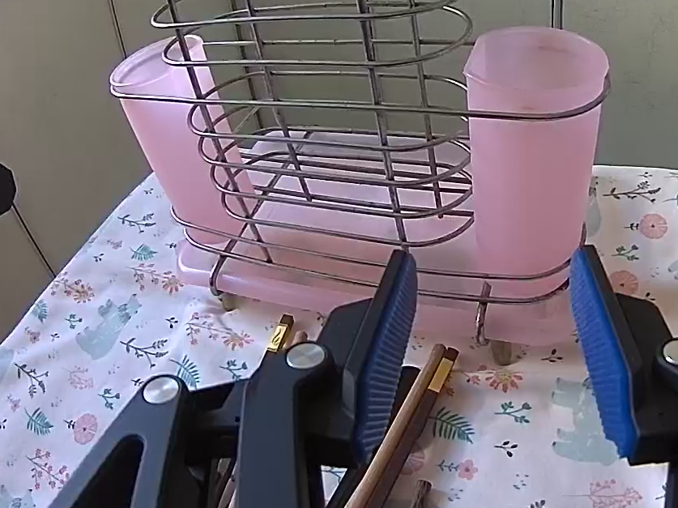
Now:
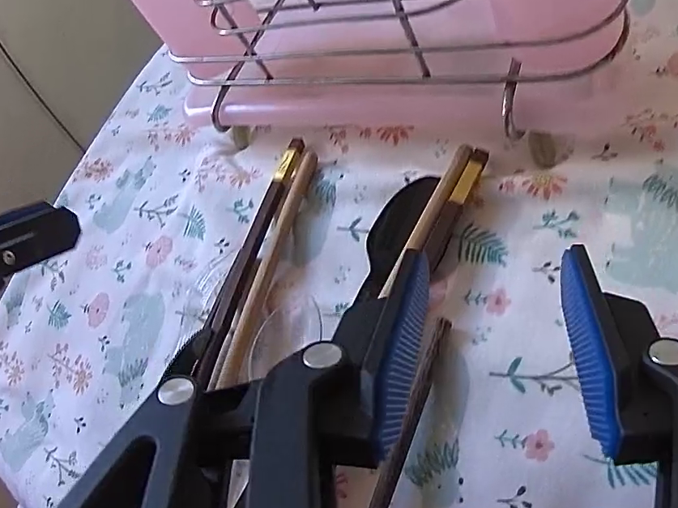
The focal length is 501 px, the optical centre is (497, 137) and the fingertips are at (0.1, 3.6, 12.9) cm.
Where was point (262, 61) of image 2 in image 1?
[262, 243]
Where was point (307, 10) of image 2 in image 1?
[303, 198]
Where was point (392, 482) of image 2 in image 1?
out of view
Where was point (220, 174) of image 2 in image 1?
[213, 332]
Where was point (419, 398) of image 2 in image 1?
out of view
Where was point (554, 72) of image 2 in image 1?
[519, 297]
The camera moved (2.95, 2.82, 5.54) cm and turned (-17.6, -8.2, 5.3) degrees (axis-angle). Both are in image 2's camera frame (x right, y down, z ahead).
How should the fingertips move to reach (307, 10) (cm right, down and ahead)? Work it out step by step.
Same point in image 1: (303, 198)
Lens distortion: significant, but it mostly cancels in the depth
Without the rotation = (303, 198) rotated by (17.6, 8.2, -5.3) degrees = (380, 57)
Disparity in x = 380 − 307 = 73 px
Pixels from centre = 380 − 497 = -117 px
Depth = (focal length × move right − pixels from centre × move ahead) ÷ disparity = (501 × 2.95 − (-117) × 5.54) ÷ 73 = (1477.95 − (-648.18)) ÷ 73 = 2126.13 ÷ 73 = 29.1 cm
Right of the camera ≈ -12.0 cm
Down from the camera ≈ -8.1 cm
Offset = (right, down, depth) − fingertips = (-12.0, -8.1, 29.1) − (0.1, 3.6, 12.9) = (-12.1, -11.7, 16.2) cm
Between the fingers? no
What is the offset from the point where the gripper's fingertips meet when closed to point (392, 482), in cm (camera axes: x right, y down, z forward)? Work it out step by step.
Same point in image 1: out of view, so can't triangulate
Estimated depth ≈ 14.0 cm
Right of the camera ≈ -3.6 cm
Down from the camera ≈ 11.9 cm
Offset = (right, down, depth) − fingertips = (-3.6, 11.9, 14.0) − (0.1, 3.6, 12.9) = (-3.7, 8.3, 1.1) cm
Between the fingers? no
